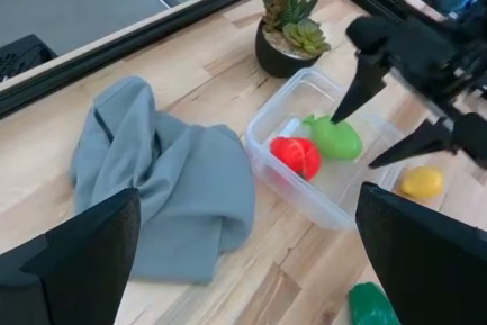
Would the red fruit at (x=295, y=151) be close enough for the gripper if its fingertips can move just 20 centimetres? (Y/N)
N
So, are my fingers currently left of the light green fruit at (x=335, y=138)? (Y/N)
Y
Would the fingertips undershoot the light green fruit at (x=335, y=138) if the gripper advanced 10 centimetres? (Y/N)
Y
